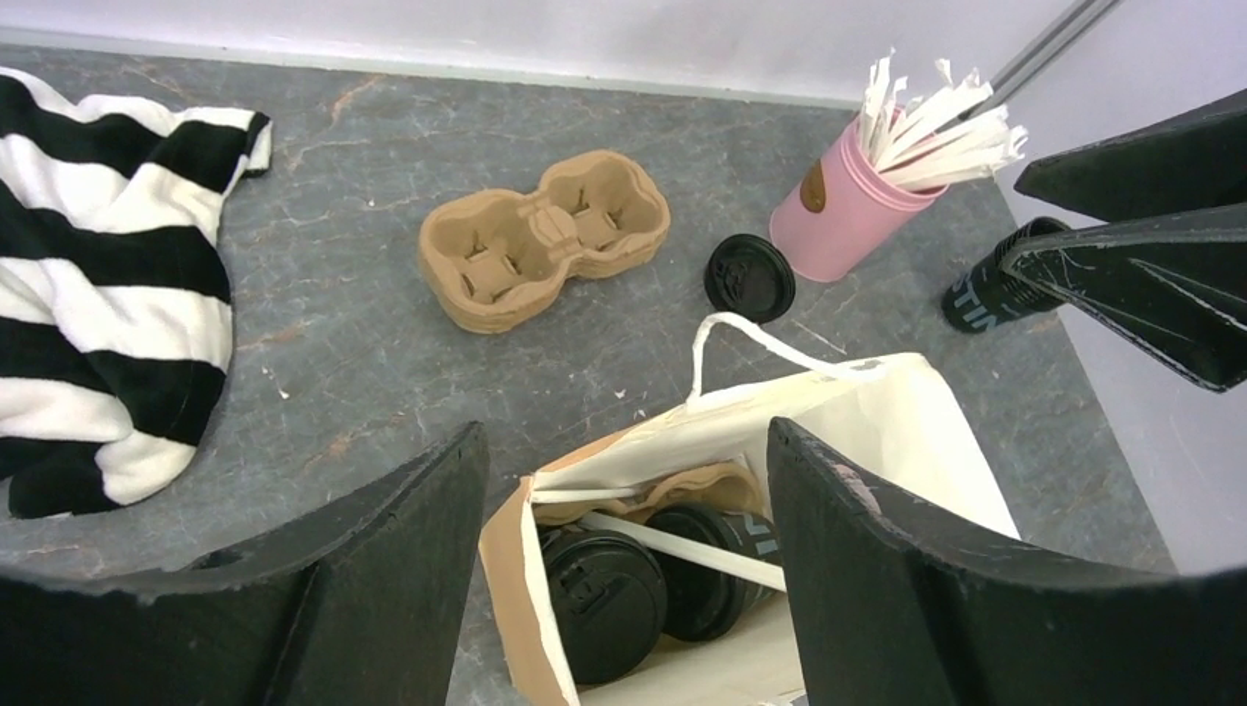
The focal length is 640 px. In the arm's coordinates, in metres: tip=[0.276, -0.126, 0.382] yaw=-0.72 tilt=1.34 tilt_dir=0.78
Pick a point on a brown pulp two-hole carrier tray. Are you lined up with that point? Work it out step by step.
Brown pulp two-hole carrier tray: at (508, 241)
Spot straight below the gripper: (534, 528)
Gap right in the picture ≈ -0.005 m
Gap up in the picture ≈ 0.274 m
Picture right, in the arm's axes = (cos(yaw), sin(yaw)) = (cos(-0.72), sin(-0.72)) = (0.752, -0.659)
Picture up, in the arm's axes = (-sin(yaw), cos(yaw)) = (0.659, 0.752)
Move = gap right · picture right + gap up · picture up = -0.005 · (0.752, -0.659) + 0.274 · (0.659, 0.752) = (0.177, 0.209) m
New position = tip + move = (0.276, -0.126) + (0.177, 0.209) = (0.453, 0.083) m
Distance to move = √(0.177² + 0.209²) = 0.274 m
Lined up (within 0.02 m)? 0.274 ≥ 0.02, so no
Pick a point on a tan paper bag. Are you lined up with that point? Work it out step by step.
Tan paper bag: at (877, 403)
Spot straight below the gripper: (534, 528)
Gap right in the picture ≈ 0.189 m
Gap up in the picture ≈ 0.079 m
Picture right, in the arm's axes = (cos(yaw), sin(yaw)) = (cos(-0.72), sin(-0.72)) = (0.752, -0.659)
Picture up, in the arm's axes = (-sin(yaw), cos(yaw)) = (0.659, 0.752)
Move = gap right · picture right + gap up · picture up = 0.189 · (0.752, -0.659) + 0.079 · (0.659, 0.752) = (0.194, -0.065) m
New position = tip + move = (0.276, -0.126) + (0.194, -0.065) = (0.470, -0.191) m
Distance to move = √(0.194² + (-0.065)²) = 0.205 m
Lined up (within 0.02 m)? 0.205 ≥ 0.02, so no
